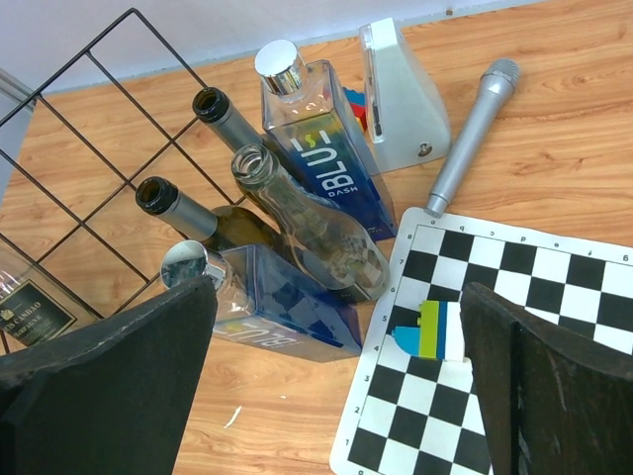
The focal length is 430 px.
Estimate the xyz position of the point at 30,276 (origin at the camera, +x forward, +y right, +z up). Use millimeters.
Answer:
(592, -377, -52)

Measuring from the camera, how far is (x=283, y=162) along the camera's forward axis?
1.262 feet

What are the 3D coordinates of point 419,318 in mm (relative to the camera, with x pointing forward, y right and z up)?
(485, 121, -94)

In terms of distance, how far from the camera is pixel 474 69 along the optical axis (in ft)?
1.97

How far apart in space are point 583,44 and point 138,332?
26.68 inches

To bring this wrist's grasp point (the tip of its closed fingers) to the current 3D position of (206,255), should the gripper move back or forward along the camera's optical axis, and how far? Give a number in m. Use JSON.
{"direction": "forward", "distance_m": 0.115}

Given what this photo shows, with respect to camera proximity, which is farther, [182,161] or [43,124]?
[43,124]

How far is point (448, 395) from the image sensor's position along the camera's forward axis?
0.46m

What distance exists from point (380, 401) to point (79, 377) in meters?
0.46

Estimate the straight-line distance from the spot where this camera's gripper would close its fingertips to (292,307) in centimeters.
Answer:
18.9

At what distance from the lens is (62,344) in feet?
0.30

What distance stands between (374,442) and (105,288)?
1.564 ft

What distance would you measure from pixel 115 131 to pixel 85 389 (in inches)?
33.04

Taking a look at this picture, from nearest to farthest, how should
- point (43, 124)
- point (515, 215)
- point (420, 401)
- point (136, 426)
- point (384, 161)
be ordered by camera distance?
1. point (136, 426)
2. point (420, 401)
3. point (515, 215)
4. point (384, 161)
5. point (43, 124)

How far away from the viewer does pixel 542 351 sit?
0.08 meters

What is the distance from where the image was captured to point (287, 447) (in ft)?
1.67

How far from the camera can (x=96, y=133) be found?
83.8 cm

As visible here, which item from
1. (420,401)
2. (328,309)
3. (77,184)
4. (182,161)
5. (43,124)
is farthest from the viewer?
(43,124)

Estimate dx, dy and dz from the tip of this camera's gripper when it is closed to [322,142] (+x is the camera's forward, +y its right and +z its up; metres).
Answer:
(0.202, -0.001, 0.095)

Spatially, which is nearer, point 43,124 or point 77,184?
point 77,184

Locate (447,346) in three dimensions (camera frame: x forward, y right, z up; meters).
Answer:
(0.454, 0.144, -0.120)

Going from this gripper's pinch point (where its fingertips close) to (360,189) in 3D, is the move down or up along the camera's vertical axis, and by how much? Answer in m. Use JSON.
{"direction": "up", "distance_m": 0.066}

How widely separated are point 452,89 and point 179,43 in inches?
19.96

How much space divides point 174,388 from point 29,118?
3.434 feet

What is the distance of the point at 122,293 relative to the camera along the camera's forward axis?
67.9 centimetres

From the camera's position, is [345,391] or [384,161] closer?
[345,391]

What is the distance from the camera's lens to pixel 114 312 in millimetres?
672
